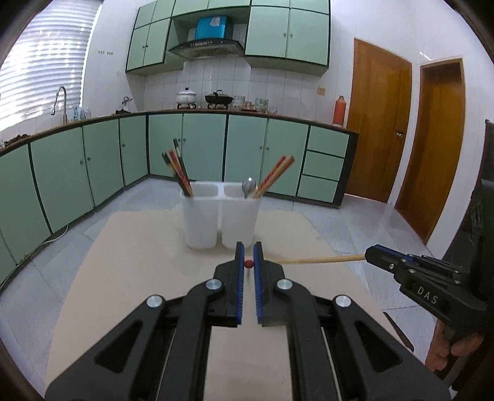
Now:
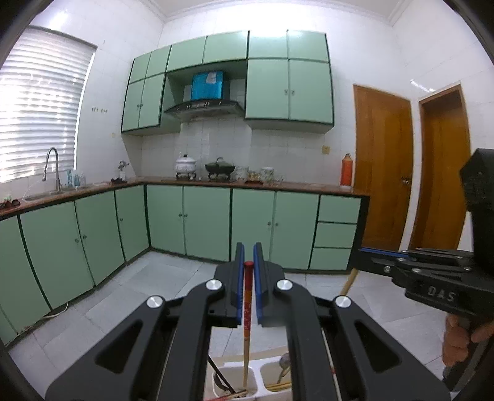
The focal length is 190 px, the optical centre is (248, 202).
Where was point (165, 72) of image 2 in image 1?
[171, 17]
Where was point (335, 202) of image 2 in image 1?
[324, 134]
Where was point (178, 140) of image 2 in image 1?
[181, 77]
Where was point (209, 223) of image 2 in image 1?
[205, 146]
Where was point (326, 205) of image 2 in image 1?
[315, 135]
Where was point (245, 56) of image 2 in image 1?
[249, 3]
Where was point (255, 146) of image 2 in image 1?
[254, 82]
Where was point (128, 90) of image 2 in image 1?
[134, 34]
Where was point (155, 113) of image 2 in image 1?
[160, 52]
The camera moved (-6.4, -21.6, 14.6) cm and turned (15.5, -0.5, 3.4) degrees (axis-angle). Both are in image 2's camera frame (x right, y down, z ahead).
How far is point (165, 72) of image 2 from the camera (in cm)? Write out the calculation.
In image 1: (171, 17)
Lens distortion: too large to triangulate
Estimated depth ≈ 160.1 cm
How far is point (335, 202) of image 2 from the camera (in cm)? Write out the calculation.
In image 1: (324, 134)
Lens distortion: too large to triangulate
Estimated depth ≈ 145.3 cm
